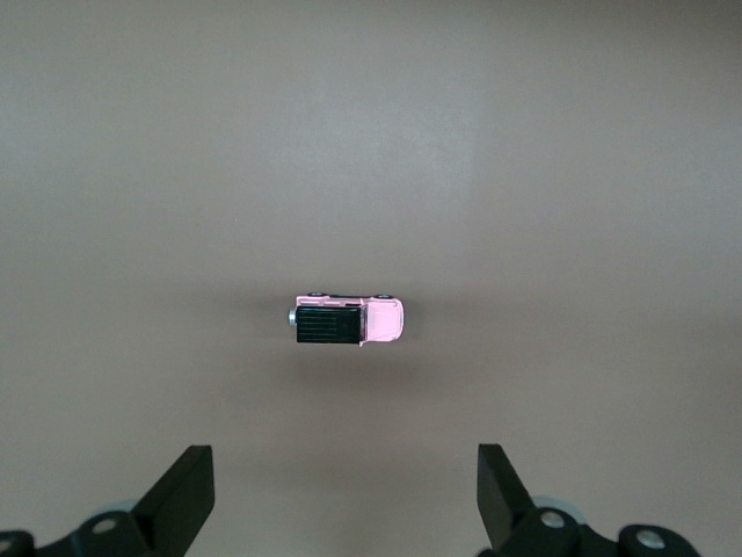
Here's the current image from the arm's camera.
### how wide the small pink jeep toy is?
52 mm

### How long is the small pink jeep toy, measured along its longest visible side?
129 mm

